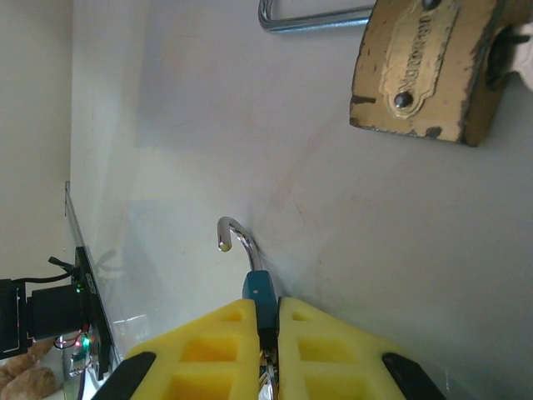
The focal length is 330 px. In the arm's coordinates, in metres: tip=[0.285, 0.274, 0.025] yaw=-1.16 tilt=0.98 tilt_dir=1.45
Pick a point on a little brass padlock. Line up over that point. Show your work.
Little brass padlock: pixel (425, 83)
Where the gripper would land: (308, 305)
Error right in the picture ≈ 0.043 m
Error up in the picture ≈ 0.056 m
Picture right, in the arm's axes = (cos(yaw), sin(yaw)) = (cos(-1.16), sin(-1.16)) = (0.399, -0.917)
Picture up, in the arm's axes = (-sin(yaw), cos(yaw)) = (0.917, 0.399)
Move = error right × picture right + error up × picture up = 0.043 × (0.399, -0.917) + 0.056 × (0.917, 0.399) = (0.069, -0.017) m
New position = tip + move = (0.285, 0.274) + (0.069, -0.017) = (0.354, 0.257) m
Length of the move = √(0.069² + (-0.017)²) = 0.071 m
Already lined up (within 0.02 m)? 0.071 ≥ 0.02, so no
